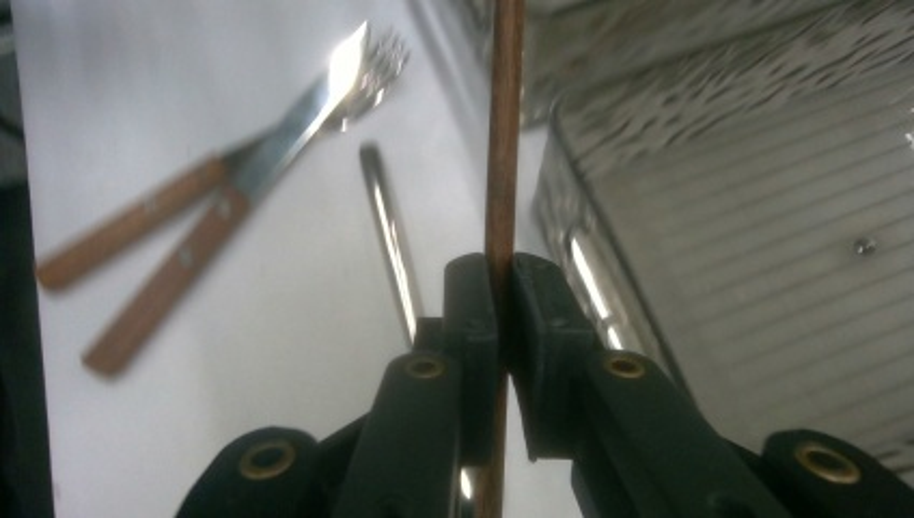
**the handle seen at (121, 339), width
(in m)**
0.015 m.

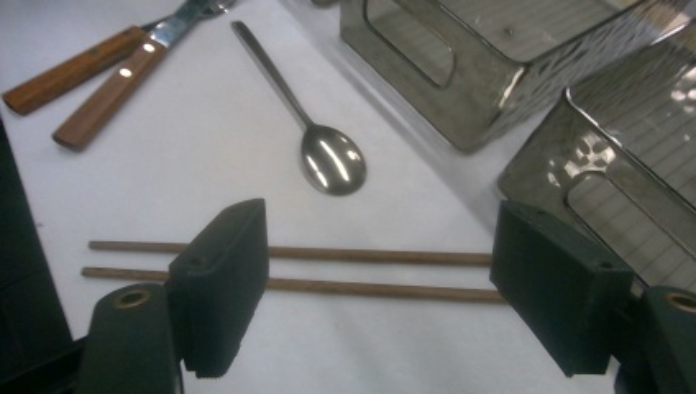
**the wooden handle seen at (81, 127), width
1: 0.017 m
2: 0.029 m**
1: 0.017 m

